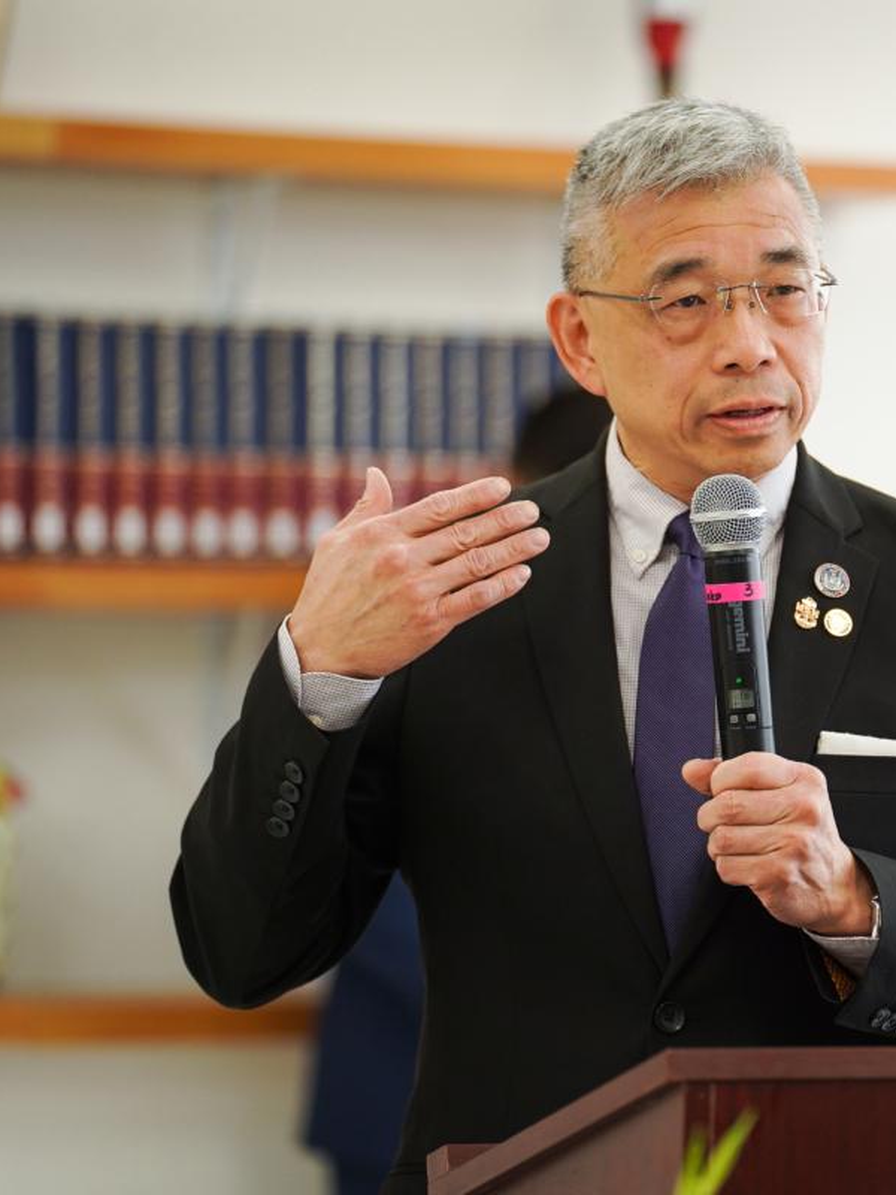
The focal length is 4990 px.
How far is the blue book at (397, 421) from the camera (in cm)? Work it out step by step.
Edges: (392, 336), (397, 505)
True size ≈ 28.6 cm
Apparent size = √((397 - 392)² + (505 - 336)²) = 169 px
Depth = focal length · true size / apparent size = 4990 · 28.6 / 169 = 844.5 cm
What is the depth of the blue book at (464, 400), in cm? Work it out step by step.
Edges: (459, 338), (468, 478)
True size ≈ 23.7 cm
Apparent size = √((468 - 459)² + (478 - 338)²) = 140 px
Depth = focal length · true size / apparent size = 4990 · 23.7 / 140 = 844.7 cm
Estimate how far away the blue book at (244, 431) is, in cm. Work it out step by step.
Edges: (246, 332), (241, 558)
True size ≈ 37.6 cm
Apparent size = √((246 - 241)² + (558 - 332)²) = 226 px
Depth = focal length · true size / apparent size = 4990 · 37.6 / 226 = 830.2 cm
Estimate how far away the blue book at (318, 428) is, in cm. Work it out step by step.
Edges: (321, 332), (315, 545)
True size ≈ 35.6 cm
Apparent size = √((321 - 315)² + (545 - 332)²) = 213 px
Depth = focal length · true size / apparent size = 4990 · 35.6 / 213 = 834.0 cm
